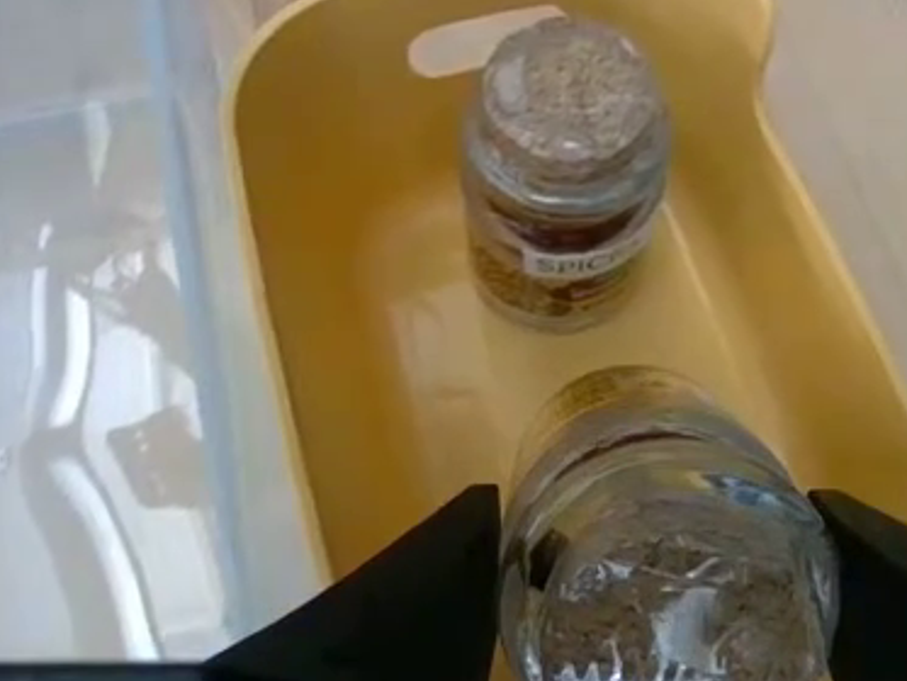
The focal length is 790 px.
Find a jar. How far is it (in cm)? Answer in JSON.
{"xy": [567, 120], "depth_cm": 13.2}
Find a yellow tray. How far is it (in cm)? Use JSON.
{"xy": [417, 378], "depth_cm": 17.7}
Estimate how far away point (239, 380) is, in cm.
17.8
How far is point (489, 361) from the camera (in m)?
0.180
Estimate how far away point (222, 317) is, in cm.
18.2
